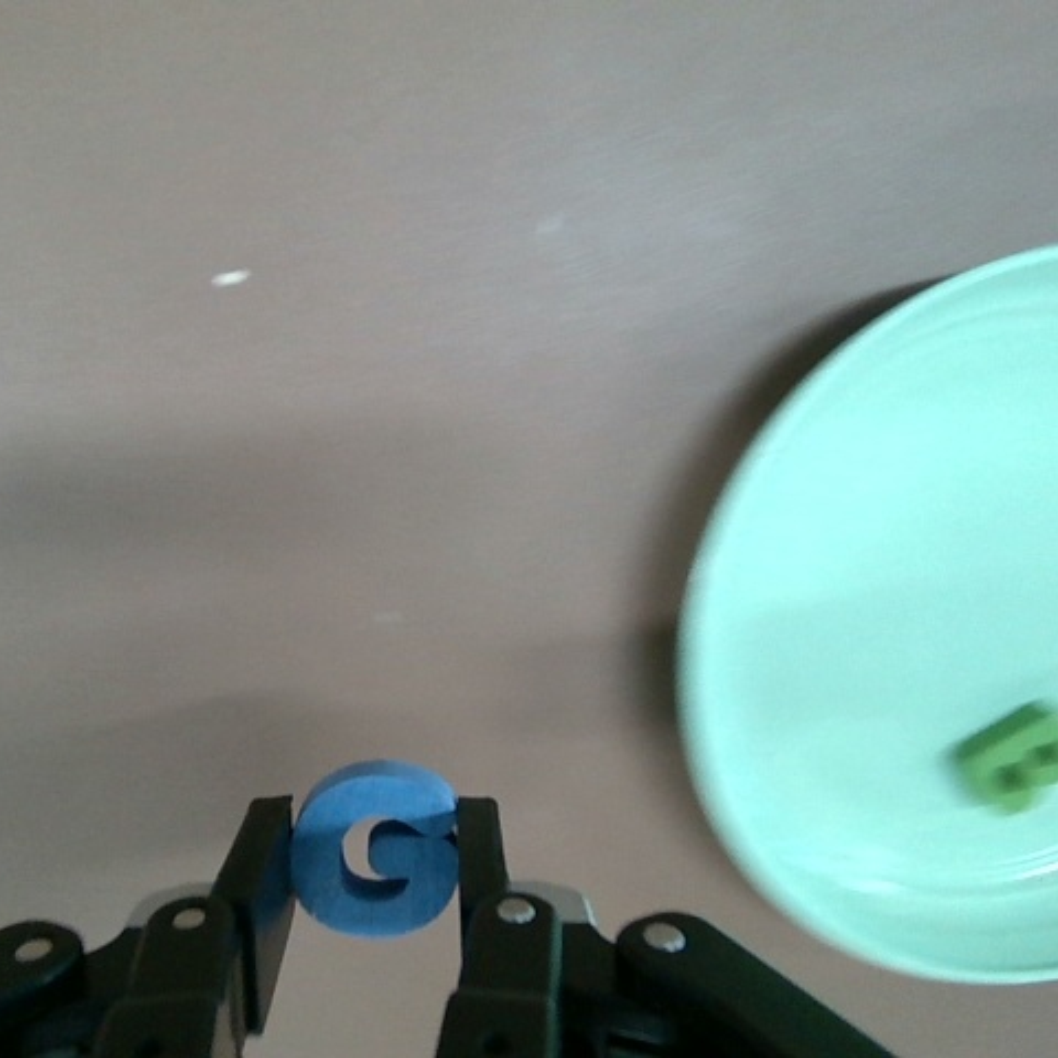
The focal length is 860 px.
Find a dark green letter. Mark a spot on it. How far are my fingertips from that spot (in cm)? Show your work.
Where the fingertips would meet: pixel (371, 843), depth ≈ 16.4 cm
Dark green letter: pixel (1015, 757), depth ≈ 23.8 cm
Ahead = object depth - fingertip depth = 23.8 - 16.4 = 7.4 cm
Right of the fingertips ≈ 17.6 cm
Down from the fingertips ≈ 0.3 cm
Straight-line distance = √(ahead² + right² + down²) = √(7.4² + 17.6² + 0.3²) = 19.1 cm
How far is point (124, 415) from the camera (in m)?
0.220
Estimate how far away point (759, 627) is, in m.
0.232
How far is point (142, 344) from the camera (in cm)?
21.7
